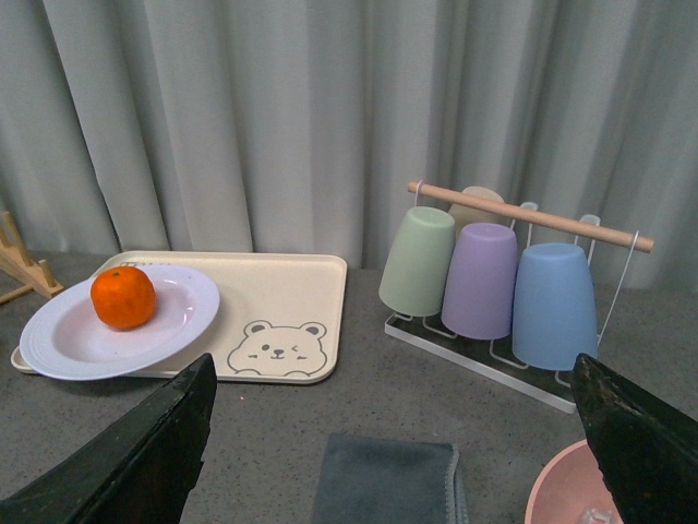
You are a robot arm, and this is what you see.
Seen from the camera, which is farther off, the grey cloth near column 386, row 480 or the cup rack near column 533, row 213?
The cup rack.
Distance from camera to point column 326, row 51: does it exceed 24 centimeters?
Yes
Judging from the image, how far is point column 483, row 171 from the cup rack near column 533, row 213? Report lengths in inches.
It comes to 7.5 inches.
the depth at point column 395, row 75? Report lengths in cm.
Maybe 56.5 centimeters.
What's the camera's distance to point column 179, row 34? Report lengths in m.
0.526 meters.
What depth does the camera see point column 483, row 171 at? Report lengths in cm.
Looks like 61.8 centimeters.
